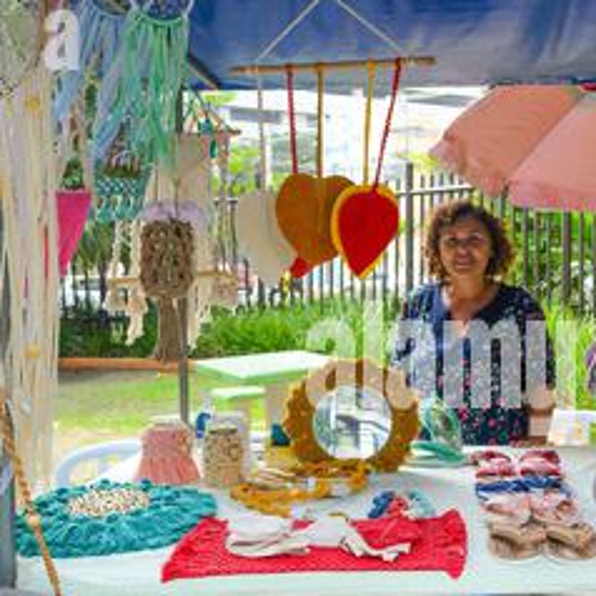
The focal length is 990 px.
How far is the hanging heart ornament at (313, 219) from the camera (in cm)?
243.8
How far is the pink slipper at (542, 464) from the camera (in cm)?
231.8
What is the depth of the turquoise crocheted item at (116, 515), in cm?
178.1
